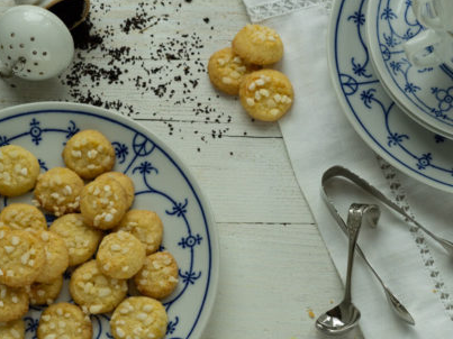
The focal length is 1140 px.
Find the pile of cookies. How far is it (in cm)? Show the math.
Location: (253, 73)
Opposite edges: (236, 34), (274, 119)
Span in the image = √((274 - 236)² + (119 - 34)²) = 93 px
Real span ≈ 5.7 cm
Distance from the camera = focal length · real span / span in the image = 1140 · 5.7 / 93 = 69.9 cm
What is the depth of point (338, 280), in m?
0.69
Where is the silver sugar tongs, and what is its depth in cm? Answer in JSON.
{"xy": [396, 208], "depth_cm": 68.3}
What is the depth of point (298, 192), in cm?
70.3
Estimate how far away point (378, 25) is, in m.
0.66
